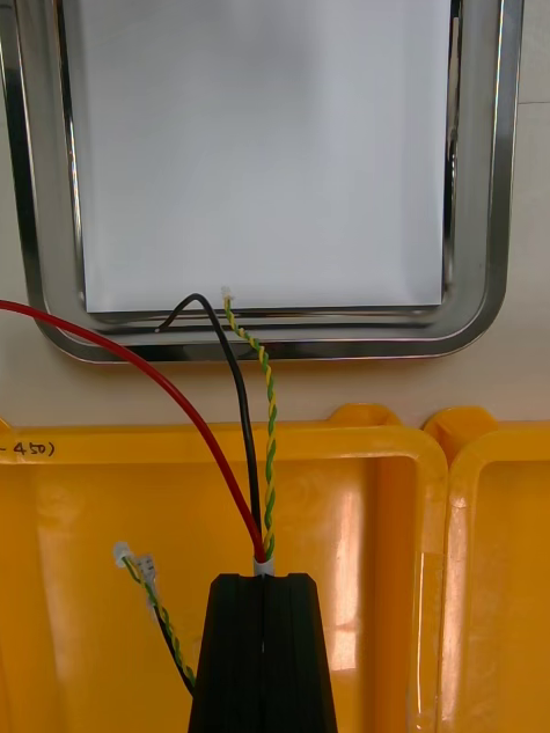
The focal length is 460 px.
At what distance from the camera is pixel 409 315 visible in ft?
0.888

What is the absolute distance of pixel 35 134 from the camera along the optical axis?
0.764 feet

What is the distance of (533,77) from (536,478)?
0.781ft

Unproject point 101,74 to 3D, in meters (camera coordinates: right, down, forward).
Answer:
(-0.097, -0.163, 0.250)

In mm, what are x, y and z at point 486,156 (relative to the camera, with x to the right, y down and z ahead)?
(109, -108, 235)

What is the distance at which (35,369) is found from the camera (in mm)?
286

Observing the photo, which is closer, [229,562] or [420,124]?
[420,124]

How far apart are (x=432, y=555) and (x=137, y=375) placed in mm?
197

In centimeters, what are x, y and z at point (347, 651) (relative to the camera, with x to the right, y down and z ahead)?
(5.1, 20.1, 32.1)

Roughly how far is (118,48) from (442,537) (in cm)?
31.4

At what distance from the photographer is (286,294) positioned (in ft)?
0.893

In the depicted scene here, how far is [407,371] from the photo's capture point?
0.284 metres

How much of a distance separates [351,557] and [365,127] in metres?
0.267

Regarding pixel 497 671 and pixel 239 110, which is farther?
pixel 497 671

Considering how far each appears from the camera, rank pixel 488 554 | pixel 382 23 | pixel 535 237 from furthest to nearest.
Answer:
pixel 488 554 → pixel 535 237 → pixel 382 23

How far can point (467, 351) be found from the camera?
0.282 m

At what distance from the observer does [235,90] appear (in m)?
0.251

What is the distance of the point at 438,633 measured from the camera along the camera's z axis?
0.798ft

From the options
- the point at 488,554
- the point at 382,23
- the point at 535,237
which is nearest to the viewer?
the point at 382,23

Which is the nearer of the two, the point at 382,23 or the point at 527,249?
the point at 382,23

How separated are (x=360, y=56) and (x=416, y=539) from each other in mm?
259

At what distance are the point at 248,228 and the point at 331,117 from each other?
7.6 centimetres

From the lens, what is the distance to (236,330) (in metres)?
0.254
